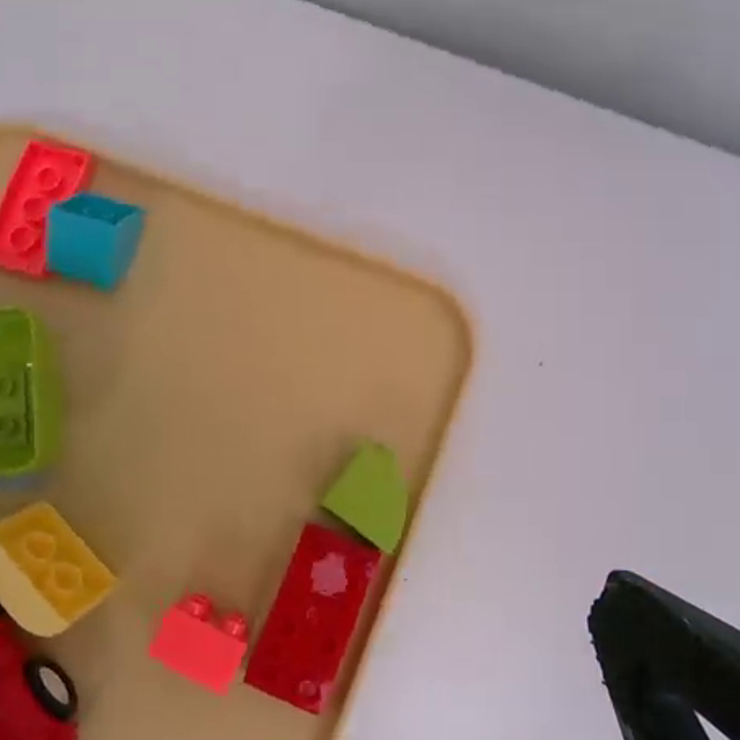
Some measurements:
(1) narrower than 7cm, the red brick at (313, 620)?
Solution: yes
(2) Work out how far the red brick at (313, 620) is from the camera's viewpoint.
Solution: 24.1cm
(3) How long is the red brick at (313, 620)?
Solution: 6.5cm
